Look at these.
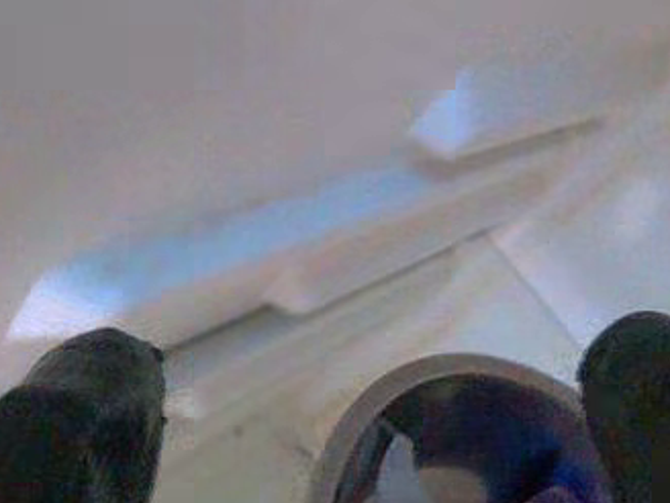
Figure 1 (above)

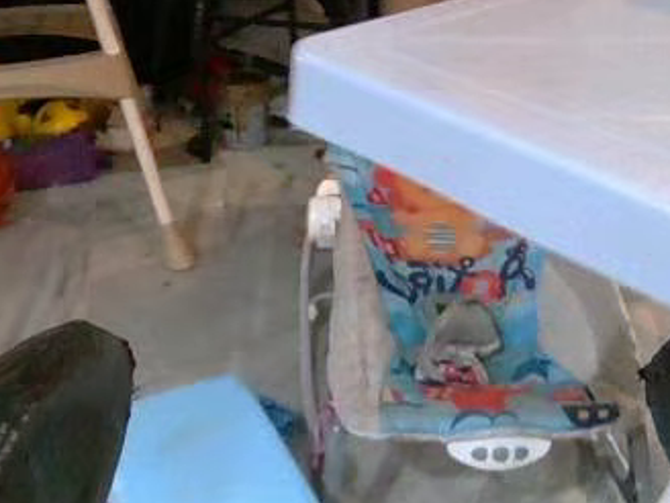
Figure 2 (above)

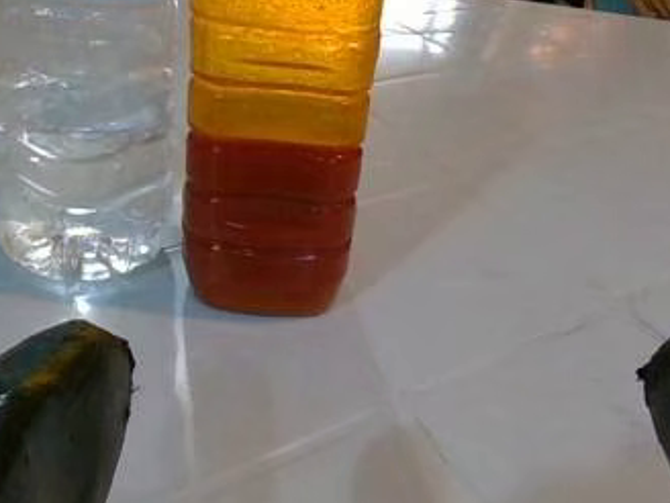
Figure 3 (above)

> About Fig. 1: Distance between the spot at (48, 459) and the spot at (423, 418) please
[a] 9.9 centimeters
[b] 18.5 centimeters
[b]
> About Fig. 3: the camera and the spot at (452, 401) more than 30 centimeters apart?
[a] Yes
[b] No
[b]
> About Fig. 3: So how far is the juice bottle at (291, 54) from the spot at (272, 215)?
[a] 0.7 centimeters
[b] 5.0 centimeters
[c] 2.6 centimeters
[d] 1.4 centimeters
[b]
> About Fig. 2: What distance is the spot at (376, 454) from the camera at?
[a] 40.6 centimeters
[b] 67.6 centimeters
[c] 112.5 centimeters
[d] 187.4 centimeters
[c]
